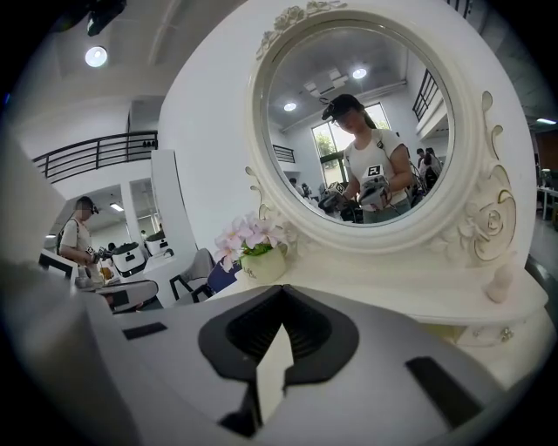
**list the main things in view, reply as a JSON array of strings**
["mirror", "white vanity table", "potted flowers", "person in a cap", "chair", "black railing", "ceiling lights", "gripper"]

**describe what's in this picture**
A wrist or gripper camera looks at a white vanity with an ornate mirror and a pot of flowers, and a person in a dark cap holding devices shows in the mirror.

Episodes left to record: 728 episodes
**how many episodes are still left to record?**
There are 728 episodes left to record.

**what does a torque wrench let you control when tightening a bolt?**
The torque applied to it

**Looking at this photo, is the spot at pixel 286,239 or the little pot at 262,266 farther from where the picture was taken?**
The spot at pixel 286,239

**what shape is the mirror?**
Round, slightly oval

